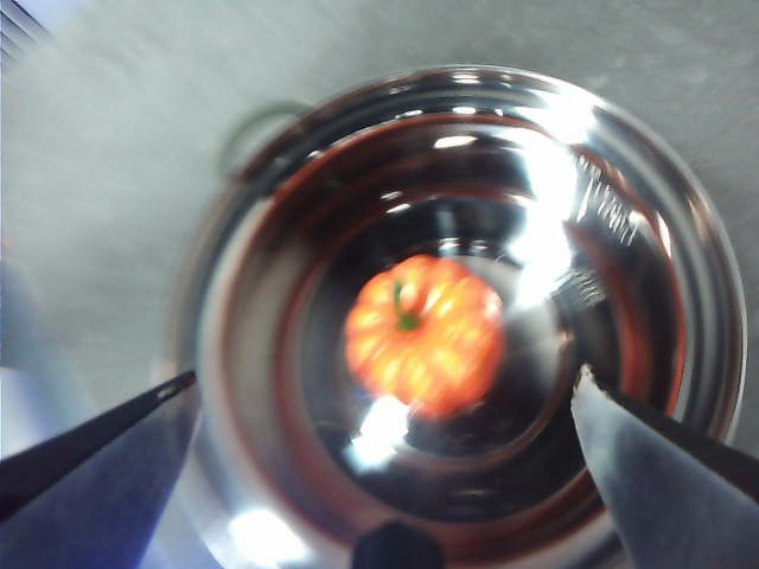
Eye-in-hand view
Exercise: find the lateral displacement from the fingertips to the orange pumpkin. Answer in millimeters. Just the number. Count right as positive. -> 17
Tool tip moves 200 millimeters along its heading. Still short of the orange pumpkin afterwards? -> Nope
